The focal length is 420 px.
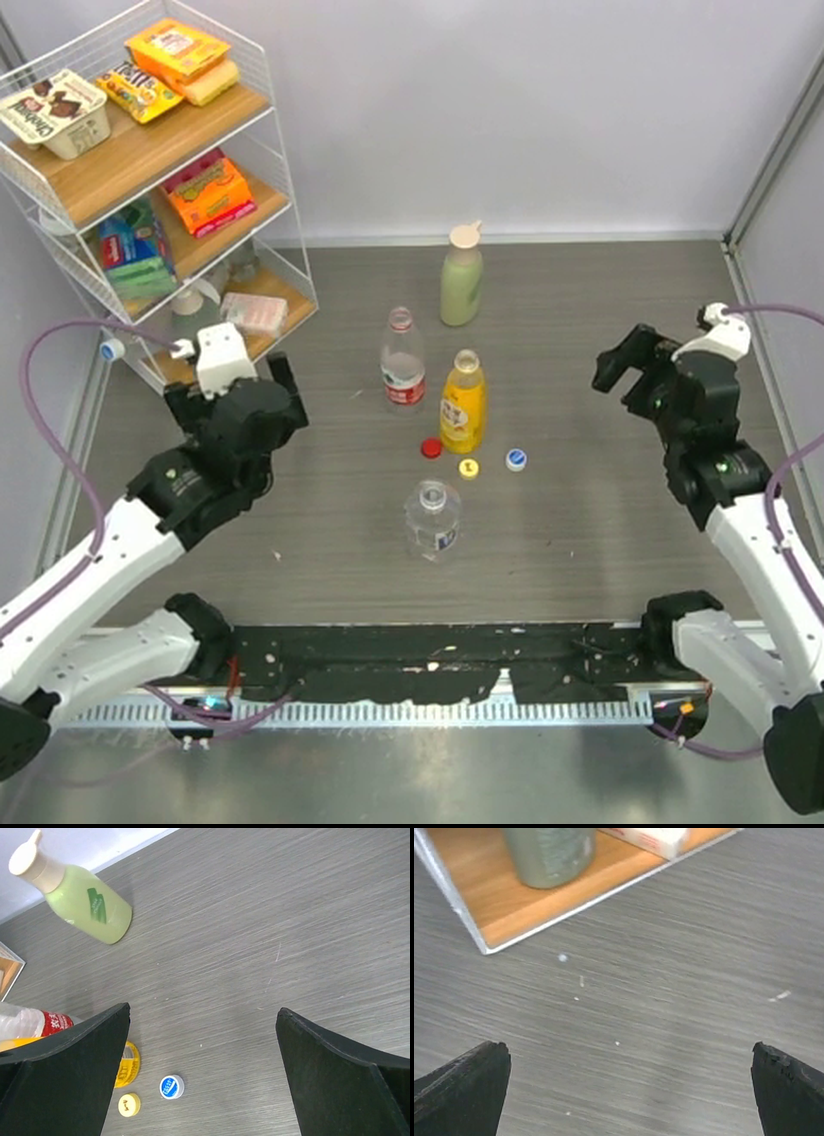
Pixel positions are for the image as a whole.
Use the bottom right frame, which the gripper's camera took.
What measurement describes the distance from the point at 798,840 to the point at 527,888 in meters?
0.291

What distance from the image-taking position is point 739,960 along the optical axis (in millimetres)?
397

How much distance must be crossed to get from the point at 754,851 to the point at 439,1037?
14.32 inches

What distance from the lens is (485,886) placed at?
16.14 inches

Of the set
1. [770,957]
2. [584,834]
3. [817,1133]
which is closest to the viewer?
[817,1133]

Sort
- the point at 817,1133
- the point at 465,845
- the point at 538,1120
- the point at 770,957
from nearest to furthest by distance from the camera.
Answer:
the point at 817,1133, the point at 538,1120, the point at 770,957, the point at 465,845

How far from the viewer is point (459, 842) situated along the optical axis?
0.428 metres

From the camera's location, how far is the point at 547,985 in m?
0.386

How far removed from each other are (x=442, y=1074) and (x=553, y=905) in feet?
0.995

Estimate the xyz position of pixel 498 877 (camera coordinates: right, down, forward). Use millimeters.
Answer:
(-116, -100, 414)

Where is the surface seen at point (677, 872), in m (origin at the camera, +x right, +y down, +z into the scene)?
(0.061, -0.111, 0.433)

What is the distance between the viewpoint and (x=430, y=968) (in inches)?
15.43

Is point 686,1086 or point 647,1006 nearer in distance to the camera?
point 686,1086

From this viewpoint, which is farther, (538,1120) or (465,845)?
(465,845)

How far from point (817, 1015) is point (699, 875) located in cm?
18.1

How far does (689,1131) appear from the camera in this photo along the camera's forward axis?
0.339 meters

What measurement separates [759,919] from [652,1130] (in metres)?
0.230

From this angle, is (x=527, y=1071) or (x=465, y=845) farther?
(x=465, y=845)

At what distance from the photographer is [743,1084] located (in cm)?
35.3

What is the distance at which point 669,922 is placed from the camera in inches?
16.20

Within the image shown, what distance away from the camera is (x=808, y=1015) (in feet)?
1.236

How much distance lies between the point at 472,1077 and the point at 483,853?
1.160ft

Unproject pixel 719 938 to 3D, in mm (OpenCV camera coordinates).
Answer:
(98, -42, 405)
